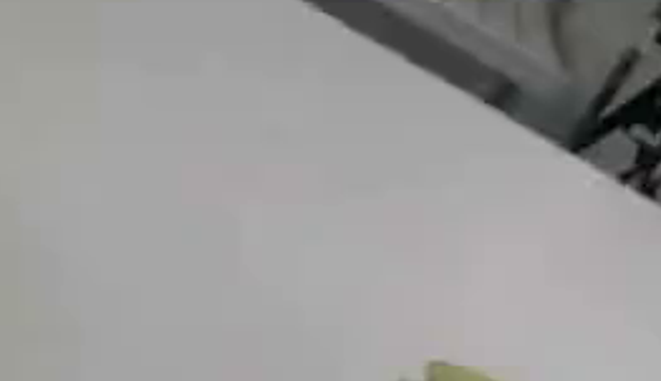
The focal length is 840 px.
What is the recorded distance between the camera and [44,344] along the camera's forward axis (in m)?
0.256

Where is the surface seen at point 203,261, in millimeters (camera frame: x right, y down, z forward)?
(-46, 27, 321)

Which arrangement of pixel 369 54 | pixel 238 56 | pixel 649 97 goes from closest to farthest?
pixel 238 56 → pixel 369 54 → pixel 649 97

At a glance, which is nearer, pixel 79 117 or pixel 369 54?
pixel 79 117

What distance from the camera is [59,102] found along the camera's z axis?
366 mm

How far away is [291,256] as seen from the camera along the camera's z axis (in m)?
0.350

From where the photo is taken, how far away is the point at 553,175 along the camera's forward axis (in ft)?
1.864

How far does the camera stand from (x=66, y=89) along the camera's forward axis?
37.6cm

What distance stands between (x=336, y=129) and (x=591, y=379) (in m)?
0.194

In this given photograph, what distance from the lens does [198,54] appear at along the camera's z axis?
0.464 metres

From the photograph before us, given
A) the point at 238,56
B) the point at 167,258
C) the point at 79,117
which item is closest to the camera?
the point at 167,258

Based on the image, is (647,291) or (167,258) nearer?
(167,258)

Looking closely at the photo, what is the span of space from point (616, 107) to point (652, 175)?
0.221m

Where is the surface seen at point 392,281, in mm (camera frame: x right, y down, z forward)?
(28, 41, 370)

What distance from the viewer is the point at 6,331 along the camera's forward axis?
10.00 inches

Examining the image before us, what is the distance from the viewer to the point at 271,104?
455 mm

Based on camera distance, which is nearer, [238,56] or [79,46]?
[79,46]

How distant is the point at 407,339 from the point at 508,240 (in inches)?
5.49

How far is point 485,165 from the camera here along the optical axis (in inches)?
20.72

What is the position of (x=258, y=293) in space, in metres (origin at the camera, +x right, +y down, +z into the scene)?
(-0.026, 0.039, 0.320)

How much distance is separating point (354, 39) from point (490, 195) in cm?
16.6

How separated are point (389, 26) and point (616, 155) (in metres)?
0.445

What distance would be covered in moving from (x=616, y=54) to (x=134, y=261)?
0.791 metres
